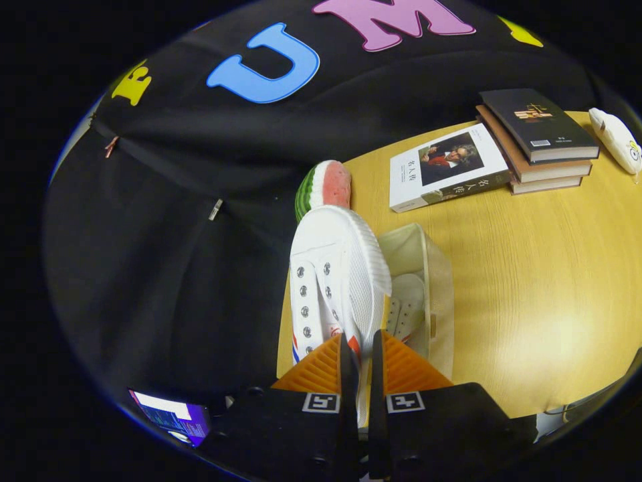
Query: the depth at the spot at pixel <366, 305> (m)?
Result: 0.135
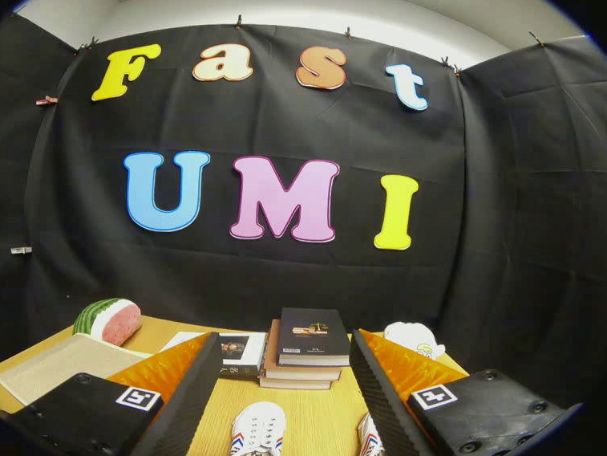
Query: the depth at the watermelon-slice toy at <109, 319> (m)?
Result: 0.513
